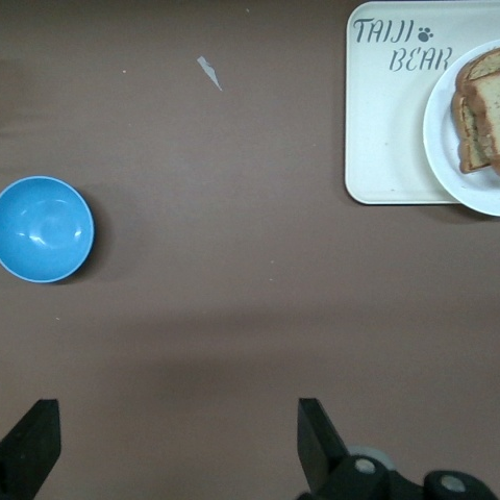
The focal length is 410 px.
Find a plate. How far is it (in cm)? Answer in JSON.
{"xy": [488, 193], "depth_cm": 52.8}
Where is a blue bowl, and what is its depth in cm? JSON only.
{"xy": [41, 231], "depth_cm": 54.5}
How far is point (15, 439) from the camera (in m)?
0.120
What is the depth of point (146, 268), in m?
0.555
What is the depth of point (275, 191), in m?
0.547
